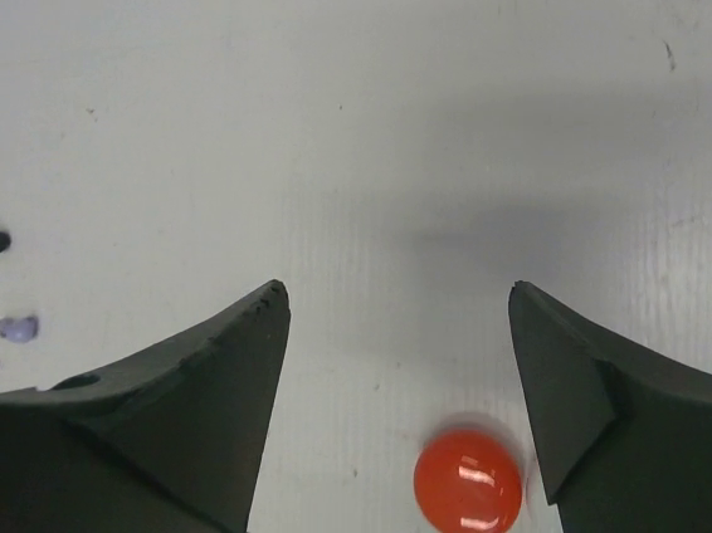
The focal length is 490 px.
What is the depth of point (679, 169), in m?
0.202
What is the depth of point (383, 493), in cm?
24.6
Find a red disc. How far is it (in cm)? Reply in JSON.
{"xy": [468, 488], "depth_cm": 21.5}
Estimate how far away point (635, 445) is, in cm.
7.2
